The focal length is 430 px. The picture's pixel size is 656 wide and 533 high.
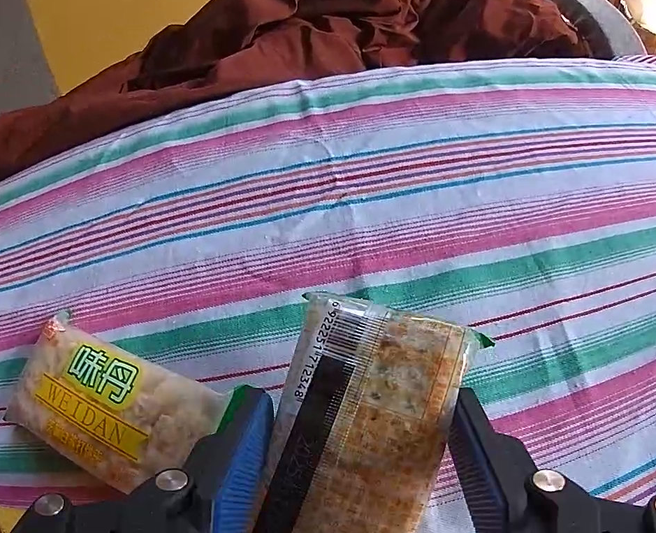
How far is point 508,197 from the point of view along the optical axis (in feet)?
0.63

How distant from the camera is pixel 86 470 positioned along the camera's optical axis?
0.13 meters

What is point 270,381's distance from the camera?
0.515ft

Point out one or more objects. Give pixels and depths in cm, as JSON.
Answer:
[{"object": "yellow WEIDAN snack packet", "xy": [110, 411], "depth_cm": 13.4}, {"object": "brown garment", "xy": [298, 26], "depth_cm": 36.1}, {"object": "cracker packet", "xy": [361, 466], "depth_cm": 10.0}]

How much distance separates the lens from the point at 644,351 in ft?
0.47

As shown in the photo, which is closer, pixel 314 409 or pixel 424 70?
pixel 314 409

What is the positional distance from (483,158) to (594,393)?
12.8 cm

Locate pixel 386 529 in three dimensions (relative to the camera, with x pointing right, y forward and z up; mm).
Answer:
(14, 93, -66)

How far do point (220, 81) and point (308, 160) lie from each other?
0.11 m

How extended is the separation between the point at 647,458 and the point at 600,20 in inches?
17.08

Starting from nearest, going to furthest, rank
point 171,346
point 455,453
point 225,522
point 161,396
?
point 225,522 < point 455,453 < point 161,396 < point 171,346

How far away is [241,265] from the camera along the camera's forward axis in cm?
18.7

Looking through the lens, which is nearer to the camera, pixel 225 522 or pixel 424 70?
pixel 225 522

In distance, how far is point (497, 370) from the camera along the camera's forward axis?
14.8 cm

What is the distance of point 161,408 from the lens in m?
0.14

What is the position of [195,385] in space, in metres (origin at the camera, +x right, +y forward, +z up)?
(-0.047, 0.142, -0.041)

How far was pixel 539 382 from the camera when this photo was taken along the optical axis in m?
0.14

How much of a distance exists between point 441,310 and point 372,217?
2.15 inches
